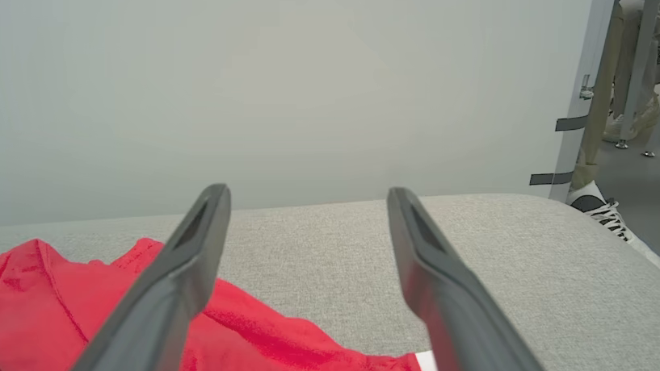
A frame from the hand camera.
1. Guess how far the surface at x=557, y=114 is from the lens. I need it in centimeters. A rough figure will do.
Approximately 61 cm.
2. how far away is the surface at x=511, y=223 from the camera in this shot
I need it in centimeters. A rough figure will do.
That's 43 cm.
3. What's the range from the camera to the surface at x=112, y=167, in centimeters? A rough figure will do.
Close to 64 cm.
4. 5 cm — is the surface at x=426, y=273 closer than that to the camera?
No.
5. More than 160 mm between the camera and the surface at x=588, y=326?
Yes.
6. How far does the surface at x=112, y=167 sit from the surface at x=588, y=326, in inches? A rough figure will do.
I'd say 26 in.
